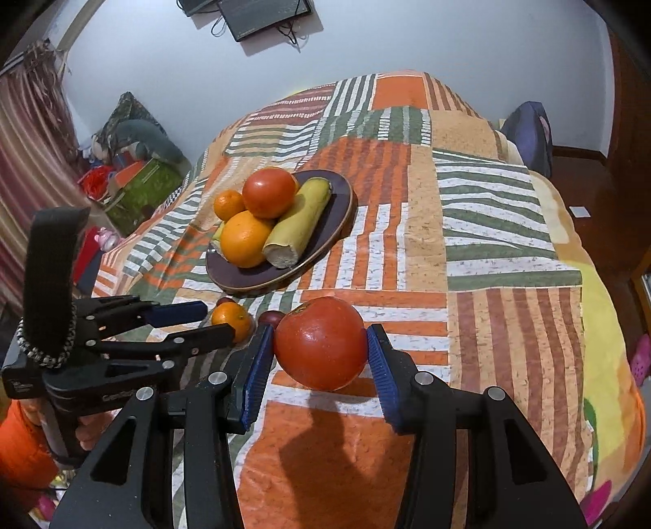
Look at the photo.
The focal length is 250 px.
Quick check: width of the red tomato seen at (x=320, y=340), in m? 0.043
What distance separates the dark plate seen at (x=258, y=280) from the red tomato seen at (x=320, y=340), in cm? 14.8
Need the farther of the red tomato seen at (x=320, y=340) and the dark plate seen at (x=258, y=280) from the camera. dark plate
